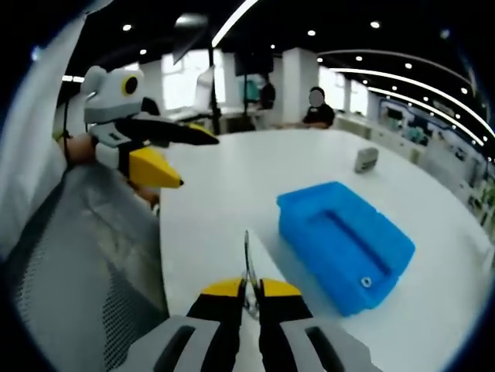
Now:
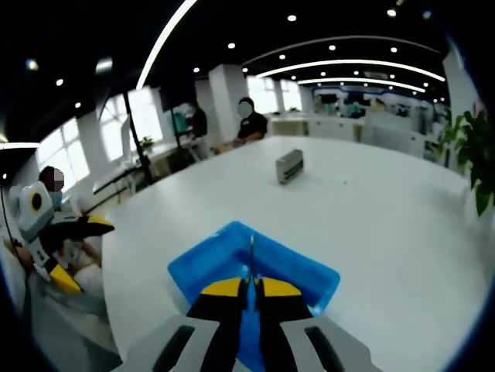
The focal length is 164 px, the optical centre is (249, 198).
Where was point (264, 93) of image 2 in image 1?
[334, 88]
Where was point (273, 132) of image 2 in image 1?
[338, 127]
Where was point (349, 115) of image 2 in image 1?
[409, 138]
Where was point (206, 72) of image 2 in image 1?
[280, 51]
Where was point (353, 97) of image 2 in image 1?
[418, 122]
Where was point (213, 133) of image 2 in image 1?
[277, 111]
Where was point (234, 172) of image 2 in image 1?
[311, 148]
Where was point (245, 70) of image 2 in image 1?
[320, 60]
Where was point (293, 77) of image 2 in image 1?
[365, 81]
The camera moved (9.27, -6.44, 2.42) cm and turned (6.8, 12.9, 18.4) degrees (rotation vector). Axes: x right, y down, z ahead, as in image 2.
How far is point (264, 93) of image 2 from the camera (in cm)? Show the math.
Same point in image 1: (334, 88)
Lens distortion: too large to triangulate
Estimated depth ≈ 457.2 cm
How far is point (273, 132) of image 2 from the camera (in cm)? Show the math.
Same point in image 1: (338, 127)
Lens distortion: too large to triangulate
Estimated depth ≈ 303.6 cm
